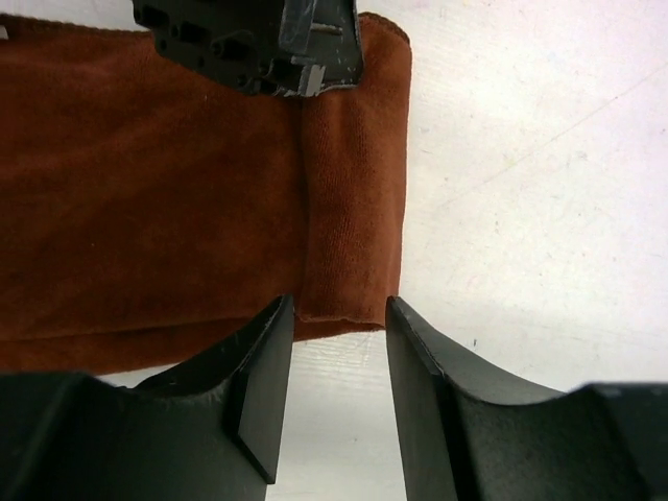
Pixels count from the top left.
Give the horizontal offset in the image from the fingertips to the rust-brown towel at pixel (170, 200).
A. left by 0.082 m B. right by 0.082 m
A
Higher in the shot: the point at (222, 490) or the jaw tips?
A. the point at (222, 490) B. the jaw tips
B
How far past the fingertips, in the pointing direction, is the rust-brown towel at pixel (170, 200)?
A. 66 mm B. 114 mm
A
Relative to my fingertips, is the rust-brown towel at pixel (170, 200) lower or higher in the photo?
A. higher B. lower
A
